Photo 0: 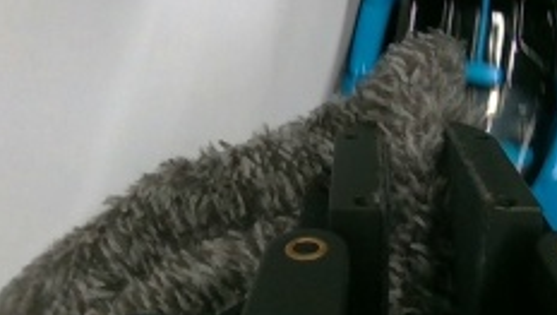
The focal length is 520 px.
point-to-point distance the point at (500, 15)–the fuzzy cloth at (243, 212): 8.0 cm.
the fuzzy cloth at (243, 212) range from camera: 9.5 cm.
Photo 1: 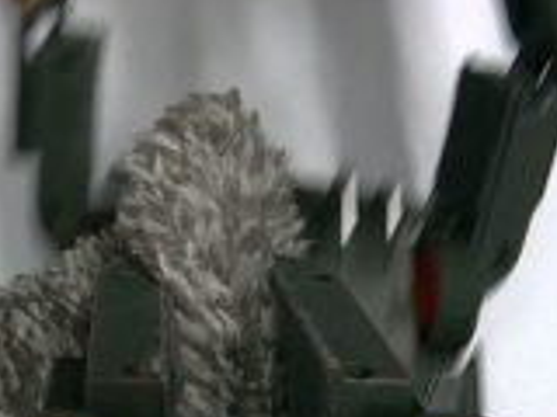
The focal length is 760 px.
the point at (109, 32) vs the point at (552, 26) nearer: The point at (552, 26).
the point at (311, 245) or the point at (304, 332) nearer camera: The point at (304, 332).
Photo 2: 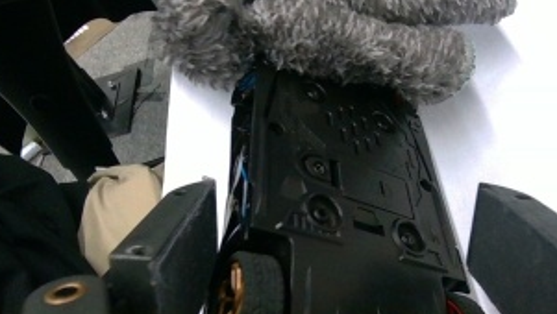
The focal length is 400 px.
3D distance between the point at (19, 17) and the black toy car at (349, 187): 37.4 cm.
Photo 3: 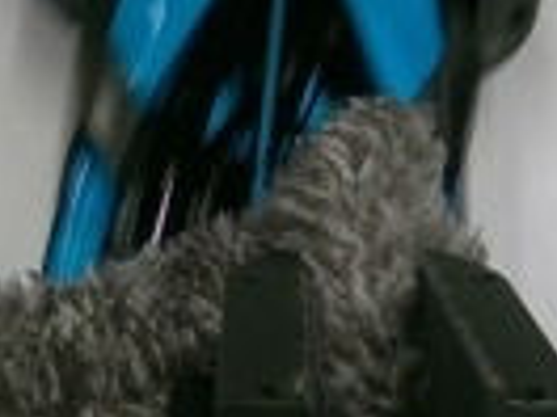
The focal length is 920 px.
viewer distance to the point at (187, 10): 15.0 cm.
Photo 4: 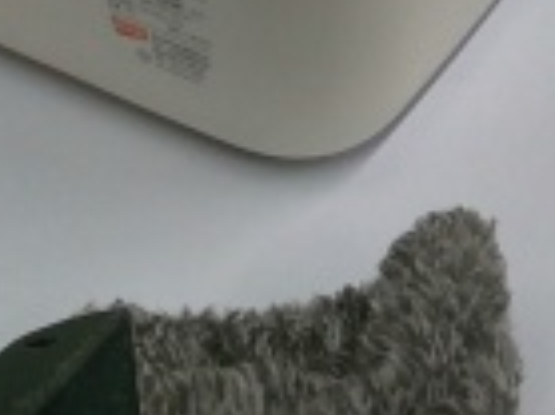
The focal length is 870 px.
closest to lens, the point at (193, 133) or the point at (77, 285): The point at (77, 285).
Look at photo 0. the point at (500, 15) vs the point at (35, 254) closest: The point at (500, 15).
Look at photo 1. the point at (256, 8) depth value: 18.4 cm.
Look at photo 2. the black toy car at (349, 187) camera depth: 9.2 cm.
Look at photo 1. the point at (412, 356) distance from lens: 12.7 cm.
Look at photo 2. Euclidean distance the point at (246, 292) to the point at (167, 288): 1.3 cm.
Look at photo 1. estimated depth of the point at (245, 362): 8.3 cm.
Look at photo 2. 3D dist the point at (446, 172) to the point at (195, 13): 10.7 cm.
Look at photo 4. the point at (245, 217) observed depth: 22.3 cm.
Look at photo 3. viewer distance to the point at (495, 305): 8.0 cm.
